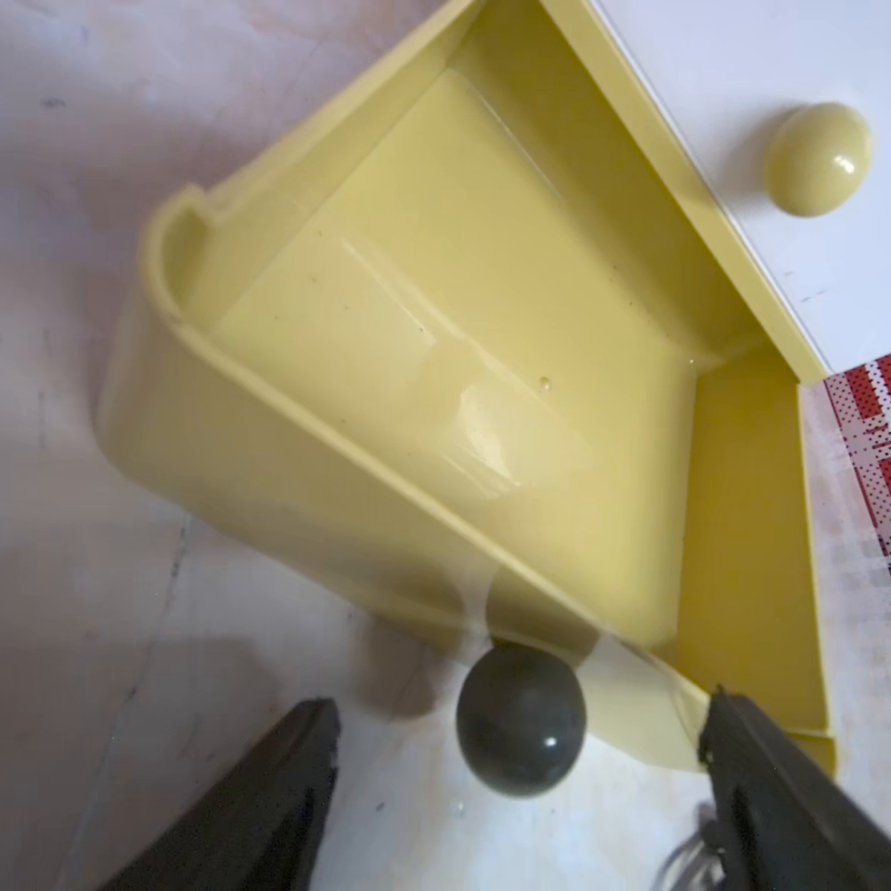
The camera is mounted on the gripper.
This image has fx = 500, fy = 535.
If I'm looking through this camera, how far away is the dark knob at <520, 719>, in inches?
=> approximately 3.9 inches
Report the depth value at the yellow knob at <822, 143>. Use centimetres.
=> approximately 14.0 centimetres
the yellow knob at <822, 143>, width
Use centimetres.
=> approximately 2.7 centimetres
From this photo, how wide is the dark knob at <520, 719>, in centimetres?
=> approximately 2.7 centimetres
